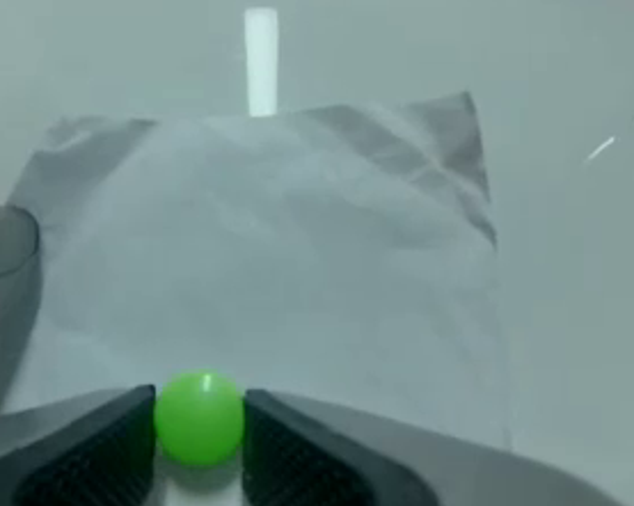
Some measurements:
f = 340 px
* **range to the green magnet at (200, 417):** 106 millimeters.
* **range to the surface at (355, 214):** 145 millimeters.
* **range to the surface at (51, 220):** 127 millimeters.
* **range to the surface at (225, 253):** 134 millimeters.
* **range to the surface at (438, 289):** 141 millimeters.
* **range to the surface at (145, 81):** 159 millimeters.
